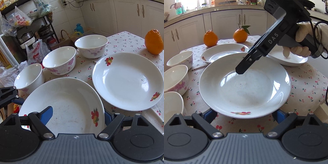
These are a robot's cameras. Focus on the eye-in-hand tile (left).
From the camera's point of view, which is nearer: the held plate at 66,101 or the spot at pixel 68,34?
The held plate at 66,101 is nearer the lens.
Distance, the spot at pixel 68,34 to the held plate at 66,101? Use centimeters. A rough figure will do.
Approximately 138 centimeters.
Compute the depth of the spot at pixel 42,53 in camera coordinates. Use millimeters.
1107 millimeters, roughly.
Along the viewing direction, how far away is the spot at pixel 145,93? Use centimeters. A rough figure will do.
The spot at pixel 145,93 sits about 19 centimeters away.
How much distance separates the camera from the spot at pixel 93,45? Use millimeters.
Around 331 millimeters.
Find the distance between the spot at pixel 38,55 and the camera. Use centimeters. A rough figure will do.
Its depth is about 109 centimeters.
